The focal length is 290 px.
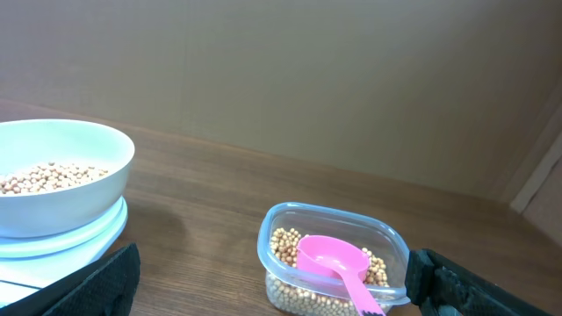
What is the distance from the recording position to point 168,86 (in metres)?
0.593

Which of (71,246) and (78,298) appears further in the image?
(71,246)

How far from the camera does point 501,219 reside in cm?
57.8

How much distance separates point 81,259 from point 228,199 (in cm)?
21.2

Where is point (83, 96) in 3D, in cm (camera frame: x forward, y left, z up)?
(61.4, 42.3, 13.3)

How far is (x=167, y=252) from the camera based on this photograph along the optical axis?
0.331 meters

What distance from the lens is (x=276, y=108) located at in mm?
598

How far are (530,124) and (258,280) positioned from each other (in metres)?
0.634

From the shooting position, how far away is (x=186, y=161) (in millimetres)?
533

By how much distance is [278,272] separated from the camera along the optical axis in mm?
249

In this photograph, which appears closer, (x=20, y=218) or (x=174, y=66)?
(x=20, y=218)

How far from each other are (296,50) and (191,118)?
0.263 metres

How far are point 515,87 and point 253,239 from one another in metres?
0.581

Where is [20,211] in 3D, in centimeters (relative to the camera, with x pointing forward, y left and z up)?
(23.0, 21.0, -4.4)

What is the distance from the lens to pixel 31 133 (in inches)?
13.24

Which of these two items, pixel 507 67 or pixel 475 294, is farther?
pixel 507 67

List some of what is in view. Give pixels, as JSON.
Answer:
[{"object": "bowl", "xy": [53, 190]}, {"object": "clear container", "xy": [334, 219]}]

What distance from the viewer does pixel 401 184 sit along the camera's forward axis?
634mm
